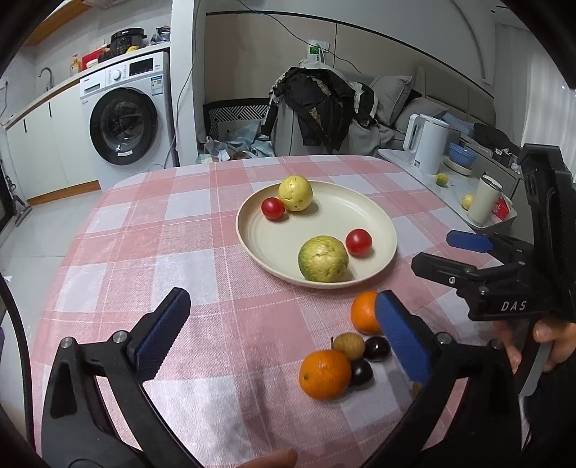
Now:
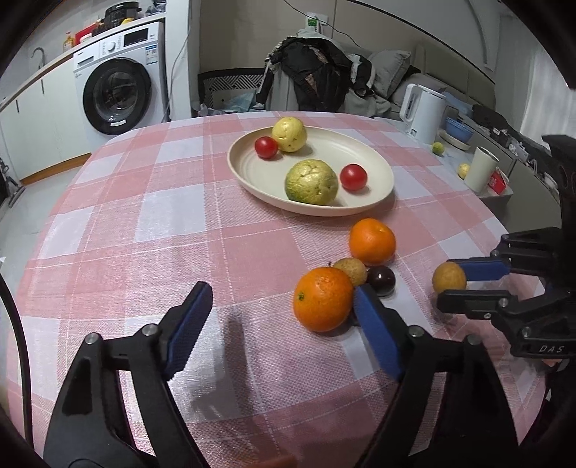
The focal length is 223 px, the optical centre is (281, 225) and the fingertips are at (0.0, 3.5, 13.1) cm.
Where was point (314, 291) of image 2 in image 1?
[317, 375]
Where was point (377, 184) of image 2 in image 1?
[381, 246]
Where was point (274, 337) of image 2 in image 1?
[283, 400]
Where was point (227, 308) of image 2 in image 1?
[242, 376]
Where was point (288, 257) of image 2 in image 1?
[295, 329]
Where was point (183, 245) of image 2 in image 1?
[198, 316]
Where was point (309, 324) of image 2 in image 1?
[312, 394]
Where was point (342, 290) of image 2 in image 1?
[340, 374]
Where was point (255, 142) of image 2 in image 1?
[262, 203]
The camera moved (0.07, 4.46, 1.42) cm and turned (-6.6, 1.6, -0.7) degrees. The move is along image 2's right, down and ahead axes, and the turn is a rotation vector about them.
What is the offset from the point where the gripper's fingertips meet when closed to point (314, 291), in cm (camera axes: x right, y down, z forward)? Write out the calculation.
Same point in image 1: (317, 375)
Lens distortion: too large to triangulate
Estimated depth: about 11.6 cm
Right of the camera: about 1.8 cm
Down from the camera: about 3.6 cm
Offset = (right, down, depth) - fingertips = (1.8, 3.6, 11.6) - (0.0, 3.5, 13.1) = (1.8, 0.1, -1.5) cm
Between the fingers? yes
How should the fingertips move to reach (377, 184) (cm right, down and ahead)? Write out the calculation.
Same point in image 1: (381, 246)
Lens distortion: too large to triangulate
Estimated depth: about 24.5 cm
Right of the camera: about 11.5 cm
Down from the camera: about -4.9 cm
Offset = (right, down, depth) - fingertips = (11.5, -4.9, 24.5) - (0.0, 3.5, 13.1) = (11.5, -8.4, 11.4) cm
Between the fingers? no
